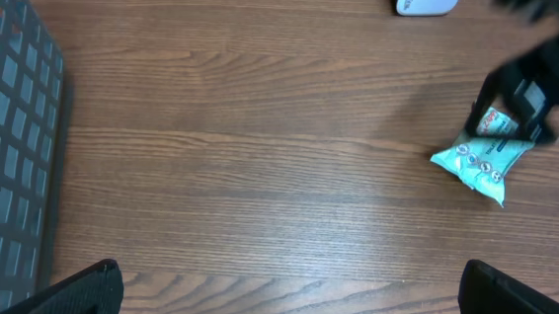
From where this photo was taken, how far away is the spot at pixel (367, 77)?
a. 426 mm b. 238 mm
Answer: a.
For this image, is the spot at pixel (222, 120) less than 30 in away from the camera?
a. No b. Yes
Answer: b.
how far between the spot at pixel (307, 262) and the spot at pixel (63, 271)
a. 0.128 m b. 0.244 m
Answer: b.
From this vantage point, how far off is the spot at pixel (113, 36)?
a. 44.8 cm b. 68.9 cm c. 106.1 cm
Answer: a.
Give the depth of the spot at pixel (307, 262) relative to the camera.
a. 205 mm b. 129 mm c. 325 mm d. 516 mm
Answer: c.
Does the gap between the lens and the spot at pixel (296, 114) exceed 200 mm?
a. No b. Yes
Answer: b.
